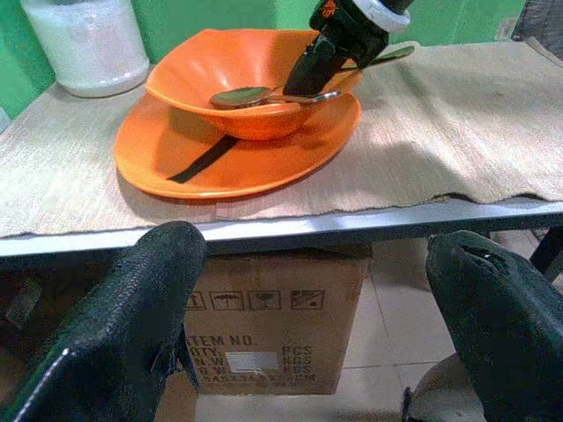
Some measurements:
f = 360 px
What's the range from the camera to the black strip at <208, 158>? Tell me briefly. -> Estimated at 30.1 centimeters.
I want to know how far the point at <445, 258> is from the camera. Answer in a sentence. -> The camera is 9.0 centimeters from the point at <445, 258>.
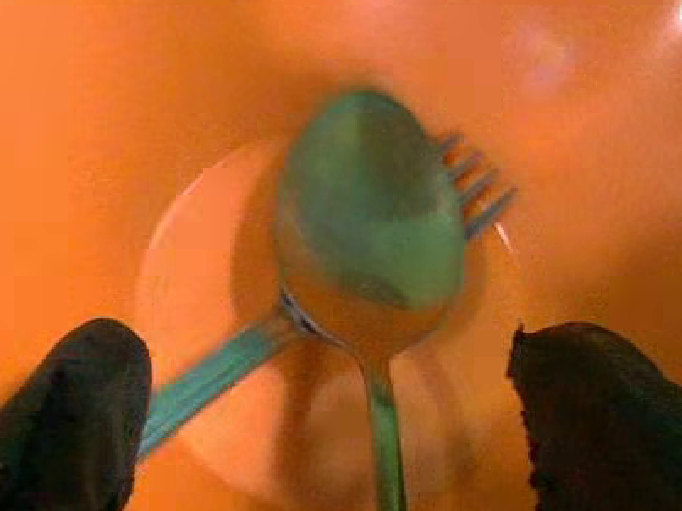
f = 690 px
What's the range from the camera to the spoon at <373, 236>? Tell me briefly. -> Estimated at 13.9 centimeters.
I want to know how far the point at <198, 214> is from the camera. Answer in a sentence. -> The camera is 14.5 centimeters from the point at <198, 214>.
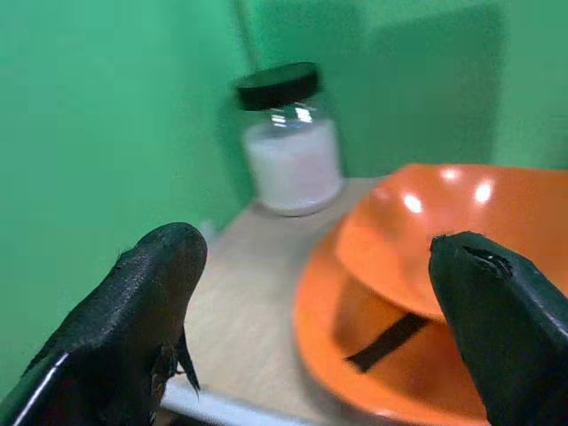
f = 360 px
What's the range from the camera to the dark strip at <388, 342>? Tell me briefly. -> Estimated at 24.8 centimeters.
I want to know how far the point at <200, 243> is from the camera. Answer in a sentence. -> The camera is 9.7 centimeters from the point at <200, 243>.
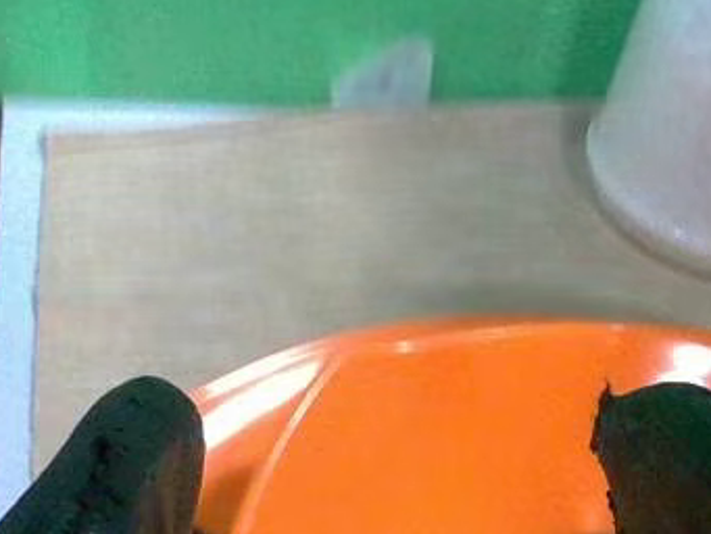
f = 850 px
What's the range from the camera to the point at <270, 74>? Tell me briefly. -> Estimated at 34.2 centimeters.
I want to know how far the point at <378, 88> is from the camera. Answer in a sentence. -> The camera is 34.9 centimeters from the point at <378, 88>.
